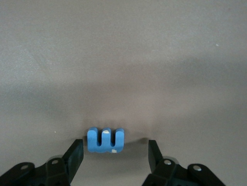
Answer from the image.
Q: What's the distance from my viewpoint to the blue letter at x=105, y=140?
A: Roughly 145 mm.
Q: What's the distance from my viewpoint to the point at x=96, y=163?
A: Roughly 159 mm.
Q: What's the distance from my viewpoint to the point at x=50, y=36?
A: Roughly 135 mm.
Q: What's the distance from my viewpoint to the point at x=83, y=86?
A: Roughly 144 mm.
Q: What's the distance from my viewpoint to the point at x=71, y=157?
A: Roughly 124 mm.
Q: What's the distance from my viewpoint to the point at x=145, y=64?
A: Roughly 140 mm.
